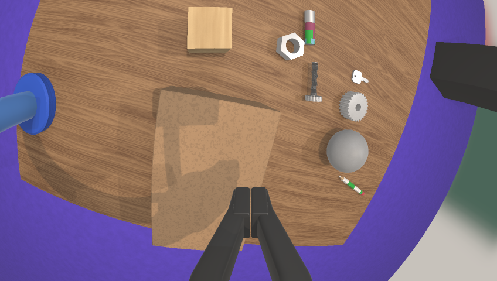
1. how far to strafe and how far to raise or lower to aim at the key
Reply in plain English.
Needs 0.176 m to the right and 0.063 m up to point at the key.
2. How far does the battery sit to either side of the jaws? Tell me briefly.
Something like 0.080 m to the right.
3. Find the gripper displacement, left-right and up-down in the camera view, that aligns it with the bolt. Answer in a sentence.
Slide 0.087 m to the right and 0.049 m up.
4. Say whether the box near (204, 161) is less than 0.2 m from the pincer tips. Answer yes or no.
Yes
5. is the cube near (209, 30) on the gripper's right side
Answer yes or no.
No
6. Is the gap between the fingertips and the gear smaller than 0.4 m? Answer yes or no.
Yes
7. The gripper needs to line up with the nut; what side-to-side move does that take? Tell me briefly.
Best guess: 0.062 m to the right.
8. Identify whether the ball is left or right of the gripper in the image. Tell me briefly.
Looks like right.
